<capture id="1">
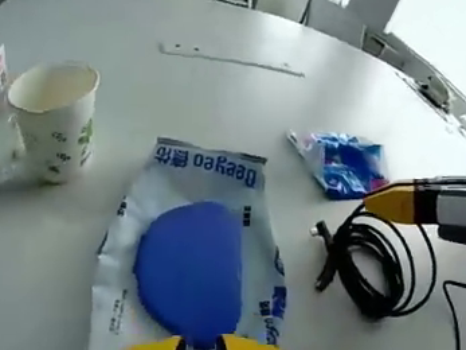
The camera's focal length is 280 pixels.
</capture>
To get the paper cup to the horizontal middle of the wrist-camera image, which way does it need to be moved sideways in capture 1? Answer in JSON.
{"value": "right"}
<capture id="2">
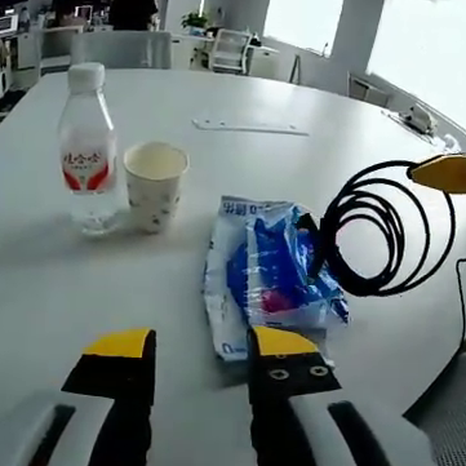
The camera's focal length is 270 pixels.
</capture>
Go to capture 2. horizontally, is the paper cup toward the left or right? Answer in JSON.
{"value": "left"}
